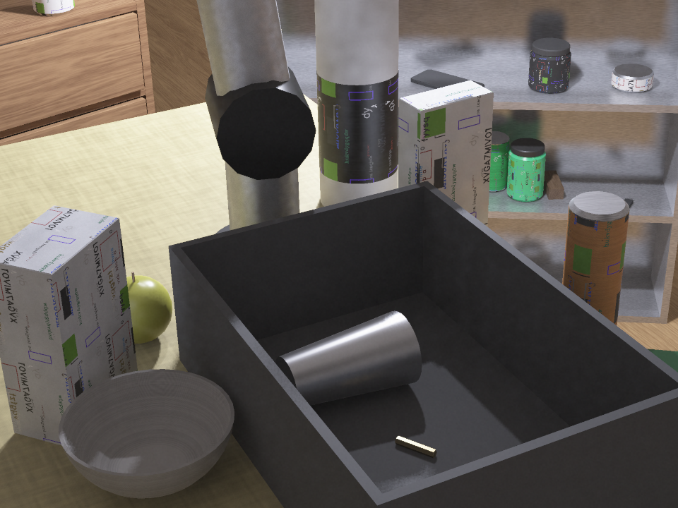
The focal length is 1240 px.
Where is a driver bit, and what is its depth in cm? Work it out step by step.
Position in the image: (415, 446)
Opposite edges: (395, 439), (435, 454)
Size in pixels = sqrt((435 - 395)**2 + (454 - 439)**2) = 43 px
Real size ~ 3.6 cm
Distance from the camera = focal length * real size / size in pixels = 1240 * 3.6 / 43 = 103.8 cm
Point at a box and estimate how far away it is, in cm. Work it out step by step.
Position in the image: (62, 315)
Opposite edges: (50, 208), (73, 400)
Size in pixels = sqrt((73 - 50)**2 + (400 - 208)**2) = 193 px
Real size ~ 15.9 cm
Distance from the camera = focal length * real size / size in pixels = 1240 * 15.9 / 193 = 102.2 cm
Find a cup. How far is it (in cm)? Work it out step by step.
Position in the image: (356, 360)
Opposite edges: (338, 332), (363, 393)
Size in pixels = sqrt((363 - 338)**2 + (393 - 332)**2) = 66 px
Real size ~ 5.5 cm
Distance from the camera = focal length * real size / size in pixels = 1240 * 5.5 / 66 = 103.3 cm
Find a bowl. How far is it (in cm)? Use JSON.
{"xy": [147, 431], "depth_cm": 103.0}
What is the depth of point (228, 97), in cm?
113.2
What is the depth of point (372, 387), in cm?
105.2
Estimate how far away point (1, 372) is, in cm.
112.3
